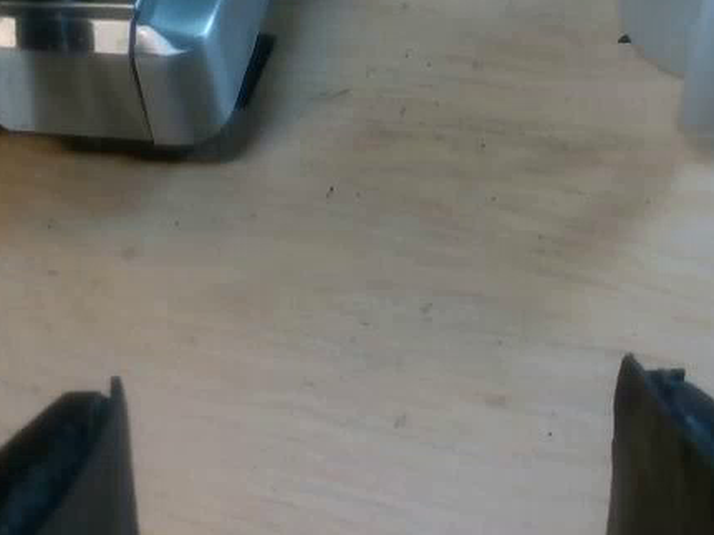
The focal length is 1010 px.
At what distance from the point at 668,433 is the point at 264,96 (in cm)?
28.9

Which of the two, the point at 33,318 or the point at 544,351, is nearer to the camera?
the point at 544,351

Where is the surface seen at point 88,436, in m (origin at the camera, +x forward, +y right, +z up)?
(0.101, -0.026, -0.017)

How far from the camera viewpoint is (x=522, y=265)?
31.7 cm

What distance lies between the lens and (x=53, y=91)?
1.118ft

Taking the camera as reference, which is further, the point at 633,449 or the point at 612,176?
the point at 612,176

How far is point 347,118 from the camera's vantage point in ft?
1.18

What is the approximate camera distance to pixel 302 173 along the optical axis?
0.35 meters

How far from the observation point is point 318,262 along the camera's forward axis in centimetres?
33.1

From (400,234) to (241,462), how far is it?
0.294ft

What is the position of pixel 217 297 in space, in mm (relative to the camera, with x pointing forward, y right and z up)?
(331, -45, -10)

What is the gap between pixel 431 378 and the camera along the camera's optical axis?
0.994 feet

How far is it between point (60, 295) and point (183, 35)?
9.6 centimetres

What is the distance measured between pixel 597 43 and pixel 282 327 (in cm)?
15.2

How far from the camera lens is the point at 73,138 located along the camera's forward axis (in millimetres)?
378

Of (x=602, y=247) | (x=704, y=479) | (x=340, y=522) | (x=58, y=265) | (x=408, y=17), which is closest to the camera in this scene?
(x=704, y=479)

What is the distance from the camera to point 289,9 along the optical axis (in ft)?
1.29

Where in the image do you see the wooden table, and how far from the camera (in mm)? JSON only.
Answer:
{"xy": [401, 295], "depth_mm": 319}
